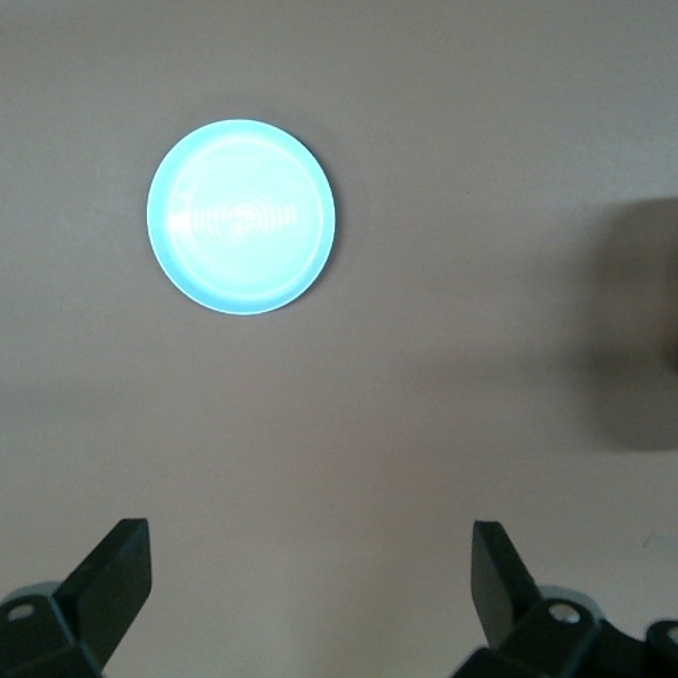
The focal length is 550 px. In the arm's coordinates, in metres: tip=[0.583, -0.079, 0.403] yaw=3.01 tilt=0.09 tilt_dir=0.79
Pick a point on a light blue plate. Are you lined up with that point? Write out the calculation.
Light blue plate: pixel (242, 201)
Spot straight below the gripper: (355, 343)
Error right in the image ≈ -0.109 m
Error up in the image ≈ 0.145 m
Image right, in the arm's axes = (cos(yaw), sin(yaw)) = (cos(3.01), sin(3.01)) = (-0.991, 0.131)
Image up, in the arm's axes = (-sin(yaw), cos(yaw)) = (-0.131, -0.991)
Move = error right × image right + error up × image up = -0.109 × (-0.991, 0.131) + 0.145 × (-0.131, -0.991) = (0.089, -0.158) m
New position = tip + move = (0.583, -0.079) + (0.089, -0.158) = (0.672, -0.237) m
Length of the move = √(0.089² + (-0.158)²) = 0.181 m
Lined up (within 0.02 m)? 0.181 ≥ 0.02, so no
